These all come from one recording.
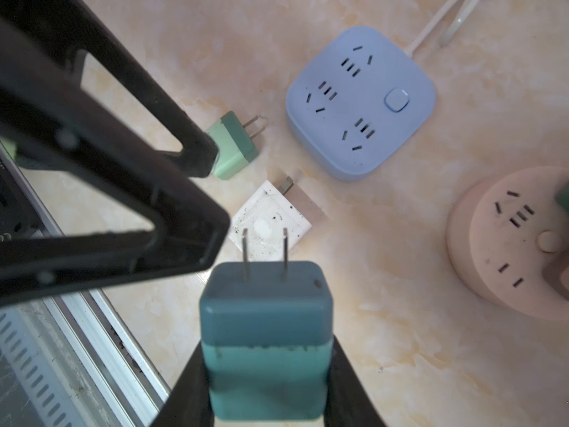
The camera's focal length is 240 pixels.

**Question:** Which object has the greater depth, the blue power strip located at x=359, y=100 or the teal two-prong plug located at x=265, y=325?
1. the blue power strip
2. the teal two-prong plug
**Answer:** 1.

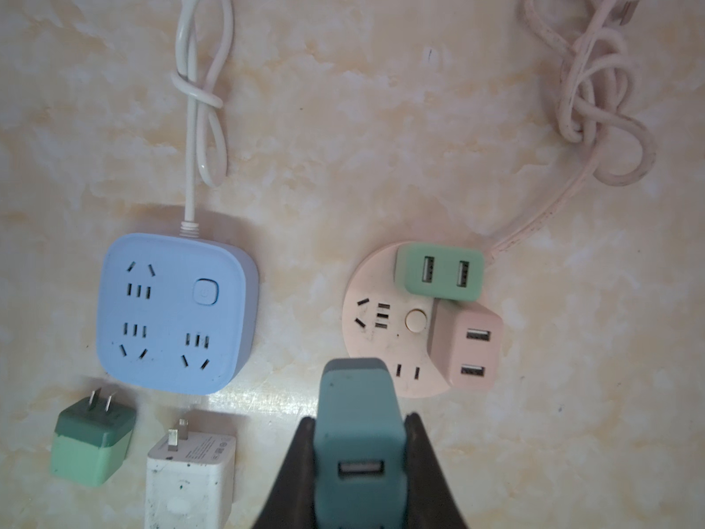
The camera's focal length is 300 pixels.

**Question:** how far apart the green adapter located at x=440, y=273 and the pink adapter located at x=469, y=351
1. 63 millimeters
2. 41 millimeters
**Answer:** 2.

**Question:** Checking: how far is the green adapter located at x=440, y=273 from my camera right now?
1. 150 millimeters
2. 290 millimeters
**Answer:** 1.

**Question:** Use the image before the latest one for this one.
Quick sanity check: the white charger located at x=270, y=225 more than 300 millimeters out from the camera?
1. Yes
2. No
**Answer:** 2.

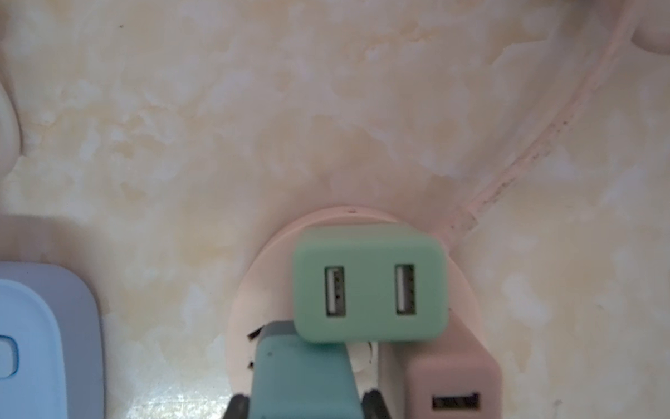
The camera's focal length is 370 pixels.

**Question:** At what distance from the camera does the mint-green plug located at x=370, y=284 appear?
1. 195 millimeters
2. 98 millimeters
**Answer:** 2.

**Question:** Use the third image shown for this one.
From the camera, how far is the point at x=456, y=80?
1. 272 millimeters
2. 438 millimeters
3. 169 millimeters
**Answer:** 3.

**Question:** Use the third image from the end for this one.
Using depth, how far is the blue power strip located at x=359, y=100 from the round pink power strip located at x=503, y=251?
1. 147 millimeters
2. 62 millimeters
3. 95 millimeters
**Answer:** 1.

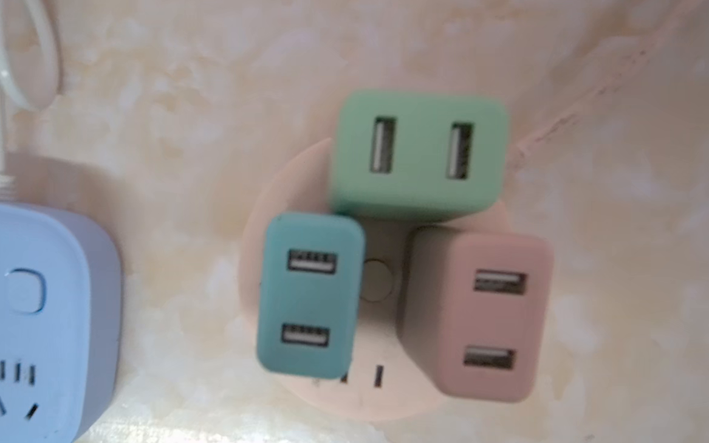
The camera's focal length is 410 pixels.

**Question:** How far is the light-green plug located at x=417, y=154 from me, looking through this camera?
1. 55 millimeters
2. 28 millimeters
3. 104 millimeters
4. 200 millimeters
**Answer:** 3.

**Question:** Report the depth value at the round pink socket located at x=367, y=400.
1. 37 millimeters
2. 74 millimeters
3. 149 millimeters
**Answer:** 3.

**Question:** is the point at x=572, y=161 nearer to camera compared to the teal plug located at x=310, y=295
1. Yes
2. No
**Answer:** 2.

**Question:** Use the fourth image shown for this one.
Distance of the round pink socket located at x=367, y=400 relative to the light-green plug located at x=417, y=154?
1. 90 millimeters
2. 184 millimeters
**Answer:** 1.

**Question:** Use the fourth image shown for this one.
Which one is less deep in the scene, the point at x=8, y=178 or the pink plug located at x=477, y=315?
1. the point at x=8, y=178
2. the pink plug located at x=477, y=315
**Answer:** 2.

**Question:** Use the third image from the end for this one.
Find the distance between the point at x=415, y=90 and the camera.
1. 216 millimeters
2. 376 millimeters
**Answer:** 1.

